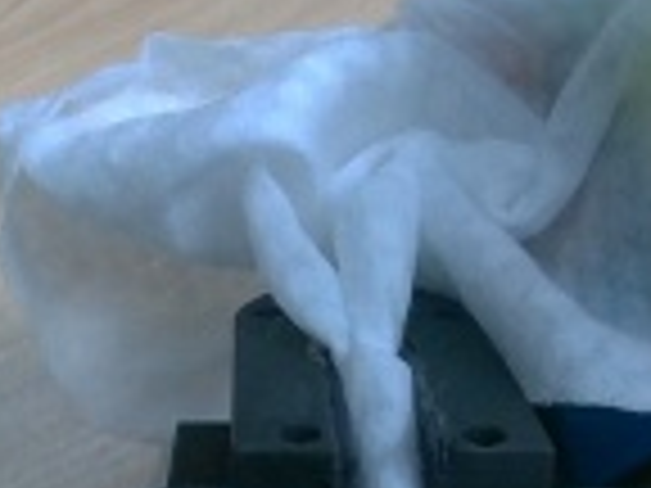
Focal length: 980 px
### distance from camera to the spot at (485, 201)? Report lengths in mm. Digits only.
87

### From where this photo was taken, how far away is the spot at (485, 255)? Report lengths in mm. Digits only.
87

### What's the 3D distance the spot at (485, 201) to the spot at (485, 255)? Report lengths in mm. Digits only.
5

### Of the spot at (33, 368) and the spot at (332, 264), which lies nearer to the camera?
spot at (332, 264)

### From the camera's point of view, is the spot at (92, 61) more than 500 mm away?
No

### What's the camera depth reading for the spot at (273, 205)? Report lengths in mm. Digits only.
87

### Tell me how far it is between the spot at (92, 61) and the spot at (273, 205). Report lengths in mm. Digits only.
138

